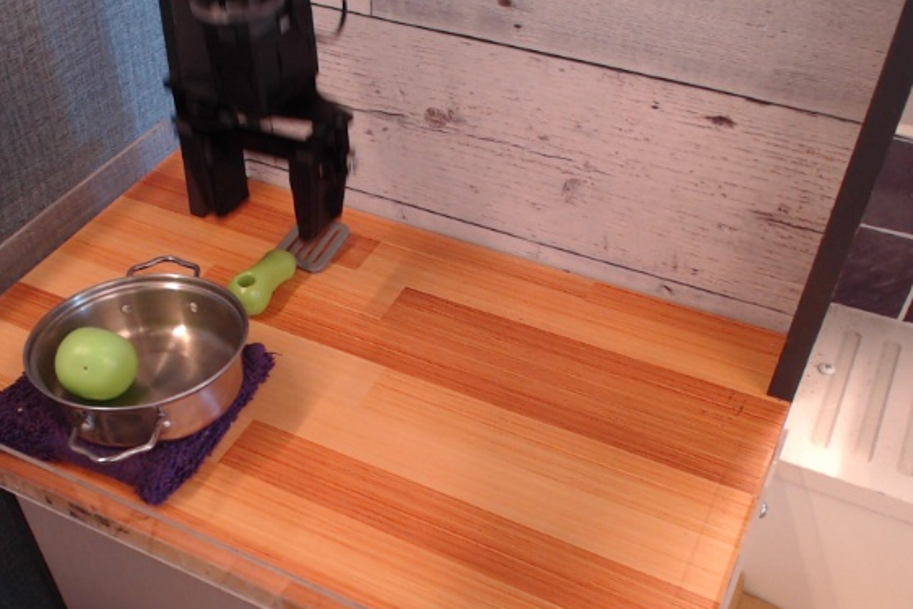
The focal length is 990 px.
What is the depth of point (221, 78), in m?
0.441
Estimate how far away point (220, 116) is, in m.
0.480
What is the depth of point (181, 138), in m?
0.475
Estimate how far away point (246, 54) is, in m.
0.425
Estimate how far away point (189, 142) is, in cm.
47.4
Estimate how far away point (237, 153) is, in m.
0.500
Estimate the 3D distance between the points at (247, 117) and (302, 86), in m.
0.032
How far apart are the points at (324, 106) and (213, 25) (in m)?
0.060
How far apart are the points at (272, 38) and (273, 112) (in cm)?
3.2
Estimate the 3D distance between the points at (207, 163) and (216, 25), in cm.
8.3
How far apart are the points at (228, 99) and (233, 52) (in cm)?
2.5
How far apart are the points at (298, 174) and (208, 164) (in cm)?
5.7
